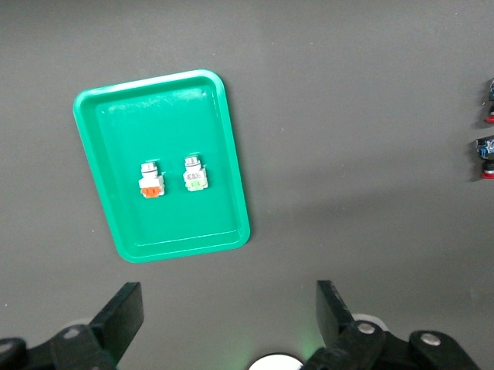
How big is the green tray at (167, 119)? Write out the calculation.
True span ≈ 33.3 cm
Edge pixels: (145, 79), (177, 256)
Apparent span = √((177 - 145)² + (256 - 79)²) = 180 px
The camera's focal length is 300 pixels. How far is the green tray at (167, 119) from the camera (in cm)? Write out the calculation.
Distance from the camera = focal length × true span / apparent span = 300 × 33.3 / 180 = 55.5 cm
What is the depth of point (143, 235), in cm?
60.4
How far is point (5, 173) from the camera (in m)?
0.570
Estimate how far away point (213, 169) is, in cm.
56.7
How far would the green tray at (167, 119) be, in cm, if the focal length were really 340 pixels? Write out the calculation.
Distance from the camera = focal length × true span / apparent span = 340 × 33.3 / 180 = 62.9 cm
